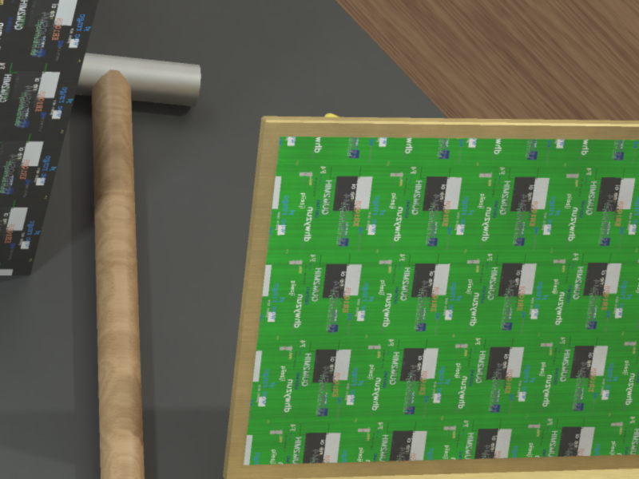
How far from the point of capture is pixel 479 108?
107.28 inches

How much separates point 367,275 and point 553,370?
0.14m

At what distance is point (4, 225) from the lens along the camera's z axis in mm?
1574

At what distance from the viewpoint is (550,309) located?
1.56 meters

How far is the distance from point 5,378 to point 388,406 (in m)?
0.22

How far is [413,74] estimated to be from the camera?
273.3 centimetres

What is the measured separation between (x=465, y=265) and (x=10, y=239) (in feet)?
0.88

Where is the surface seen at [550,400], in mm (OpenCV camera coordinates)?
(135, 94, 1583)

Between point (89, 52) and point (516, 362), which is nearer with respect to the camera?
point (516, 362)

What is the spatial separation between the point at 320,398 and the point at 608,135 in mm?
220

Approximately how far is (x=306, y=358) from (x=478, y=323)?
0.10m

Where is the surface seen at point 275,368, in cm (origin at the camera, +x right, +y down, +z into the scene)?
(-2.4, 7.2, 152.5)

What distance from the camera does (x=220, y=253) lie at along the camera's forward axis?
1662 millimetres

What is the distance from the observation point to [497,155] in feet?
4.96

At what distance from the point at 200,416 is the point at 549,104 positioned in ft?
4.04

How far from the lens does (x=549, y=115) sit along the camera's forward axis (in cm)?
274.2

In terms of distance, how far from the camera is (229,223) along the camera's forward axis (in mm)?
1679

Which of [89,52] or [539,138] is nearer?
[539,138]

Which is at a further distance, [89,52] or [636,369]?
[89,52]

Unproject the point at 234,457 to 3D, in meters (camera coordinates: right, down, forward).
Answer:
(-0.048, 0.123, 1.540)

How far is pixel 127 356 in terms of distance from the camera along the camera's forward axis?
1565mm
